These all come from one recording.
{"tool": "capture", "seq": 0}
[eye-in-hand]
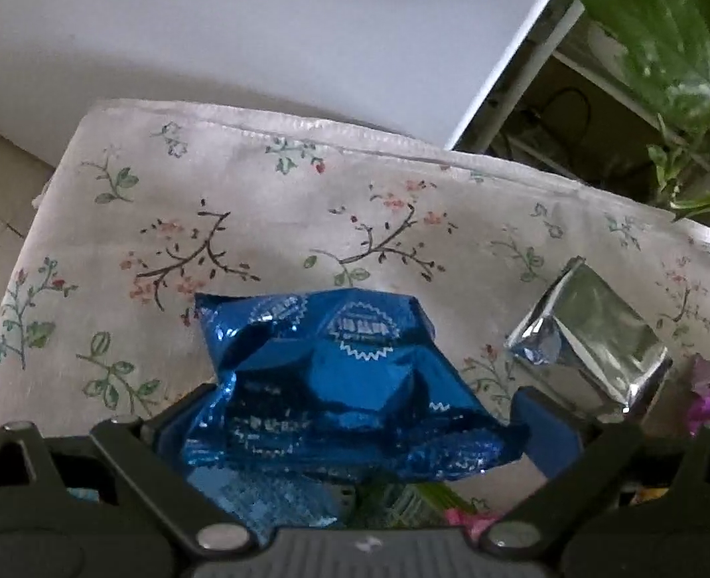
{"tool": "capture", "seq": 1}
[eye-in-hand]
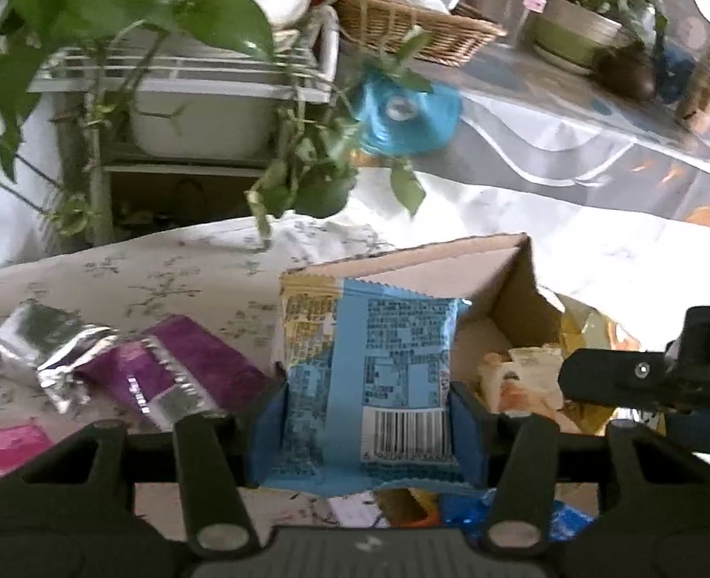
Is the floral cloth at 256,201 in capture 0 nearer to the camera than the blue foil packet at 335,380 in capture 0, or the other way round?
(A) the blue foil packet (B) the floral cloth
A
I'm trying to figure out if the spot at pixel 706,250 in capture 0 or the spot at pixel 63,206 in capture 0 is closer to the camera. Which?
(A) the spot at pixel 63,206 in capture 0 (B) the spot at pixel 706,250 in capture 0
A
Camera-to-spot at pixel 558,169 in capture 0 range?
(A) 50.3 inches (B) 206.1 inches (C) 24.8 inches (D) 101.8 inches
C
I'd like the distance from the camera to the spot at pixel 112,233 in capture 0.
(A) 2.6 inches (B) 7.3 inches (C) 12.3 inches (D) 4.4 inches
B
